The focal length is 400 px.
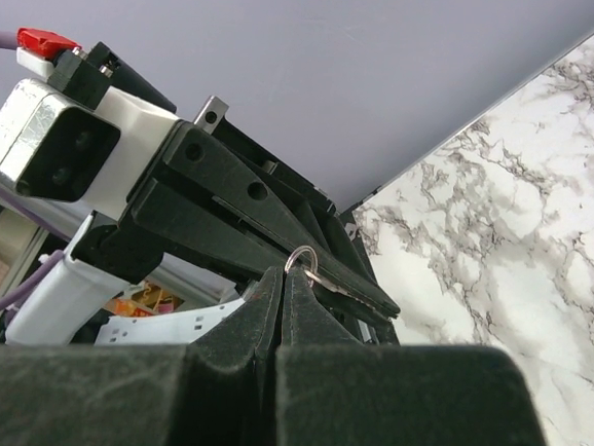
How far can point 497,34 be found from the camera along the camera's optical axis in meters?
0.553

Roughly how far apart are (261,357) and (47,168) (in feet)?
0.429

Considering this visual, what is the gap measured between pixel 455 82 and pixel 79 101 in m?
0.559

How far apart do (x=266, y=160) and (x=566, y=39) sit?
579 mm

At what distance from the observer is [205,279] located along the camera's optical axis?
0.768 m

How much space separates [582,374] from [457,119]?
16.33 inches

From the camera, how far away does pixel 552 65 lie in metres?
0.540

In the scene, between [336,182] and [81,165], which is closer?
[81,165]

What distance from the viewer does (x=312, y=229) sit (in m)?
0.201

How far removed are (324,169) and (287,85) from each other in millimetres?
151

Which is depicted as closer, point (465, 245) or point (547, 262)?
point (547, 262)

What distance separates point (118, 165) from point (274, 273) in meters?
0.095

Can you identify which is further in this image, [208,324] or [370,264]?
[370,264]

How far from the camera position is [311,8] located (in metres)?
0.509

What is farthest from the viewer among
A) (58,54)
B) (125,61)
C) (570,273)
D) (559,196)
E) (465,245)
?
(125,61)

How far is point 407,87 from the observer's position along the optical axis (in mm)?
587

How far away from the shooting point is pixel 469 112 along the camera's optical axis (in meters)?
0.620

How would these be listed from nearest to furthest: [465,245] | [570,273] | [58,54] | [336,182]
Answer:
[58,54] → [570,273] → [465,245] → [336,182]

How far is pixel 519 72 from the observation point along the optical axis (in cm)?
58.9

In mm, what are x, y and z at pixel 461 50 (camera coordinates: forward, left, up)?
(563, -234, 244)

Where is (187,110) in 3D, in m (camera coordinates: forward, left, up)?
(0.576, 0.156, 0.160)

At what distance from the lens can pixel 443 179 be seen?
55.9 centimetres

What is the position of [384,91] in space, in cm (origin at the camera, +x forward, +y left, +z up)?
(58.8, -12.9, 19.2)
